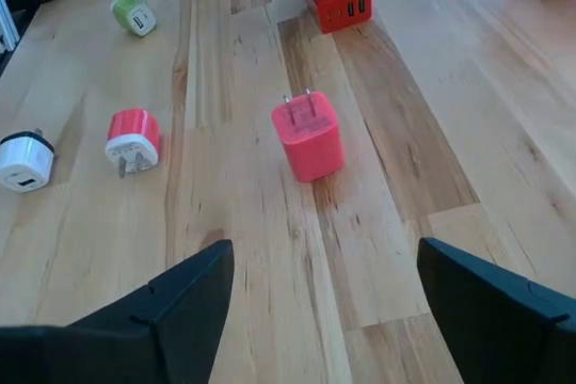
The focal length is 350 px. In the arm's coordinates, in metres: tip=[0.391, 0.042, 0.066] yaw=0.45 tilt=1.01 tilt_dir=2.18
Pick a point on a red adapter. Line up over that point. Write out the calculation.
Red adapter: at (304, 117)
Spot straight below the gripper: (361, 318)
Error right in the image ≈ -0.016 m
Error up in the image ≈ 0.099 m
Image right, in the arm's axes = (cos(yaw), sin(yaw)) = (cos(0.45), sin(0.45)) = (0.900, 0.435)
Image up, in the arm's axes = (-sin(yaw), cos(yaw)) = (-0.435, 0.900)
Move = error right × image right + error up × image up = -0.016 × (0.900, 0.435) + 0.099 × (-0.435, 0.900) = (-0.057, 0.082) m
Goal = tip + move = (0.391, 0.042) + (-0.057, 0.082) = (0.334, 0.124) m
Length of the move = √((-0.057)² + 0.082²) = 0.100 m
Already lined up (within 0.02 m)? 0.100 ≥ 0.02, so no
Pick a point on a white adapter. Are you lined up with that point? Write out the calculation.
White adapter: at (24, 159)
Spot straight below the gripper: (361, 318)
Error right in the image ≈ -0.227 m
Error up in the image ≈ 0.117 m
Image right, in the arm's axes = (cos(yaw), sin(yaw)) = (cos(0.45), sin(0.45)) = (0.900, 0.435)
Image up, in the arm's axes = (-sin(yaw), cos(yaw)) = (-0.435, 0.900)
Move = error right × image right + error up × image up = -0.227 × (0.900, 0.435) + 0.117 × (-0.435, 0.900) = (-0.255, 0.007) m
Goal = tip + move = (0.391, 0.042) + (-0.255, 0.007) = (0.136, 0.049) m
Length of the move = √((-0.255)² + 0.007²) = 0.255 m
Lined up (within 0.02 m)? 0.255 ≥ 0.02, so no
